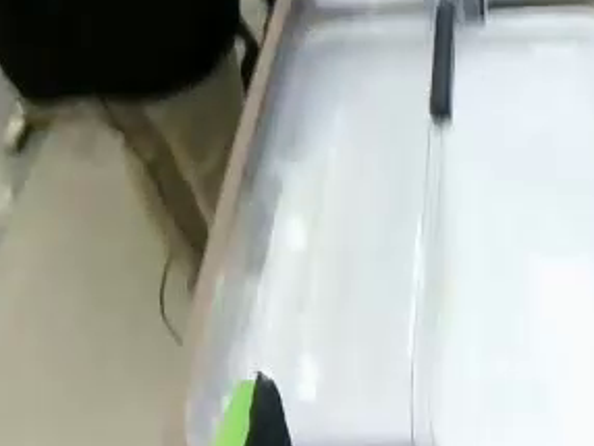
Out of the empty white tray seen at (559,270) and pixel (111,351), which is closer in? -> the empty white tray seen at (559,270)
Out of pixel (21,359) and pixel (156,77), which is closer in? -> pixel (156,77)
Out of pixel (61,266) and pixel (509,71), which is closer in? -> pixel (509,71)
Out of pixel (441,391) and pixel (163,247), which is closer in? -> pixel (441,391)
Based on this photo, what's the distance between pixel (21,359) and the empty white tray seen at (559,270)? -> roughly 1.48 m
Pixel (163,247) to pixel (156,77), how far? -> roughly 0.98 m
